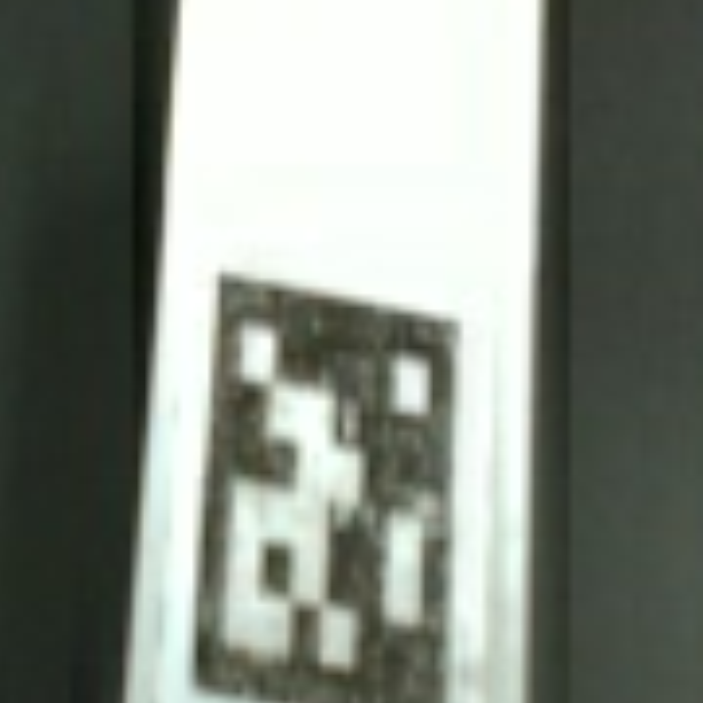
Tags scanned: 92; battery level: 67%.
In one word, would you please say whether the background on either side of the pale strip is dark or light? Dark
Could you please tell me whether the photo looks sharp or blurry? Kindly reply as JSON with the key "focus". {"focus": "blurry"}
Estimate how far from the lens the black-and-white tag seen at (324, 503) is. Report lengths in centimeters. 9.7
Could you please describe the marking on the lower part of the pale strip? A black-and-white blocky square pattern
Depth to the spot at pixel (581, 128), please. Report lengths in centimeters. 14.4
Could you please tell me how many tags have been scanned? 92 tags
